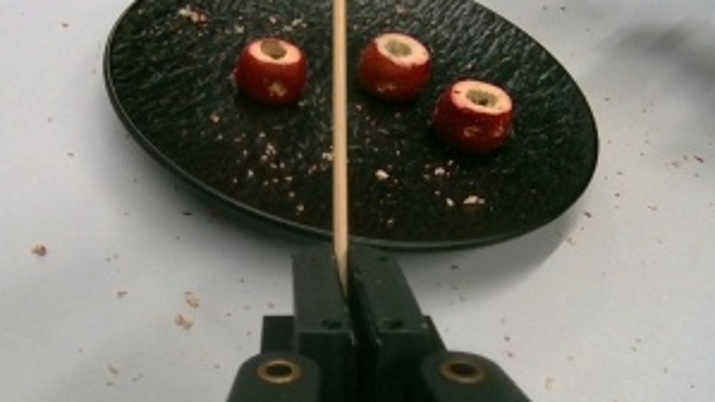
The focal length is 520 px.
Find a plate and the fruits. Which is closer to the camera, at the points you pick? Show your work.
Plate: pixel (175, 151), depth ≈ 17.6 cm
Fruits: pixel (273, 70), depth ≈ 20.9 cm
Depths: 17.6 < 20.9
Closer to the camera: plate
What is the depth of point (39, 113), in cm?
21.2
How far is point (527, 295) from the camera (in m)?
0.184
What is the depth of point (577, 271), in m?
0.196
